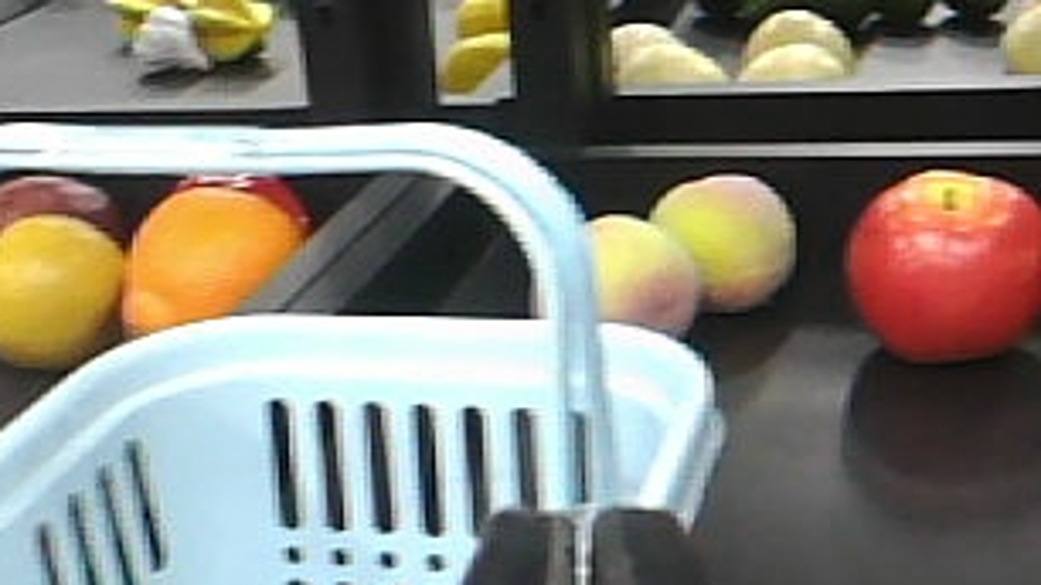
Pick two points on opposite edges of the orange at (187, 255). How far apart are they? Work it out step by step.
Actual size: about 8.8 cm
Edge pixels: (128, 270), (297, 229)
Size in pixels = sqrt((297 - 128)^2 + (270 - 229)^2) = 174 px
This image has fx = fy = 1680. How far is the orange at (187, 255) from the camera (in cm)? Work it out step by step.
Distance = focal length * actual size / size in pixels = 1680 * 8.8 / 174 = 85.0 cm
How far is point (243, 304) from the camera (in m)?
0.794
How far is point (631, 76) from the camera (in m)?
1.094
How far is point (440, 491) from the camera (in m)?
0.546
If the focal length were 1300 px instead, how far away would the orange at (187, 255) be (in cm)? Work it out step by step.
Distance = focal length * actual size / size in pixels = 1300 * 8.8 / 174 = 65.7 cm
